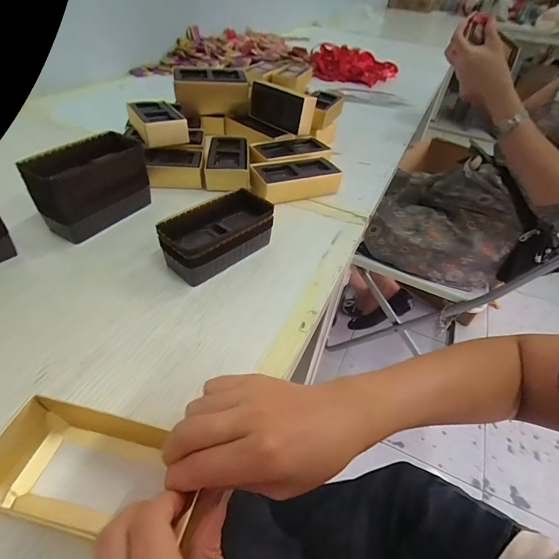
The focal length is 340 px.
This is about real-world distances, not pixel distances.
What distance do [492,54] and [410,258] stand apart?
42.1cm

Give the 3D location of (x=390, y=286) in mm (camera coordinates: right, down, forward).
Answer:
(353, 21, 1081)

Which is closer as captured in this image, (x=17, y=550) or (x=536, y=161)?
(x=17, y=550)

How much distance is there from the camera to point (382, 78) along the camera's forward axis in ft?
3.262

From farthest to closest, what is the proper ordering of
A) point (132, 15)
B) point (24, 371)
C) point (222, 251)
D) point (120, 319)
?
point (132, 15) > point (222, 251) > point (120, 319) > point (24, 371)

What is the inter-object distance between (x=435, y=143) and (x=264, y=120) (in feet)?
3.683

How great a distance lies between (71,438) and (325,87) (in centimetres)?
91.3

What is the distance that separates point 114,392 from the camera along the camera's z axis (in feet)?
0.841

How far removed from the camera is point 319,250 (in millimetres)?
395

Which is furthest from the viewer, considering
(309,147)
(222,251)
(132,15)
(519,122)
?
(132,15)

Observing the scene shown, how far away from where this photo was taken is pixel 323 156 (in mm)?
493

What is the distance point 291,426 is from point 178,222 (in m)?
0.229

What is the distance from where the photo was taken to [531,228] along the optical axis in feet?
2.370

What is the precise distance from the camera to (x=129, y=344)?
11.18 inches

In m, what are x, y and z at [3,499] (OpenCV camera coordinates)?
(-0.157, 0.125, 0.194)

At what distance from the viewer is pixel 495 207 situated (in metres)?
0.741

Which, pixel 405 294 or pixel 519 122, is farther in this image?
pixel 405 294

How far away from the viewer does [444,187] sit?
2.773ft

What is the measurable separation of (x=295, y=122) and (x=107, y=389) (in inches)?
18.28

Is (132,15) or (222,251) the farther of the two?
(132,15)

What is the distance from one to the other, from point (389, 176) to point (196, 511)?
1.698 ft

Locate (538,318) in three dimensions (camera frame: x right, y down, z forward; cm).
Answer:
(103.6, 15.6, 136.7)

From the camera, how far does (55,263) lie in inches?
13.70
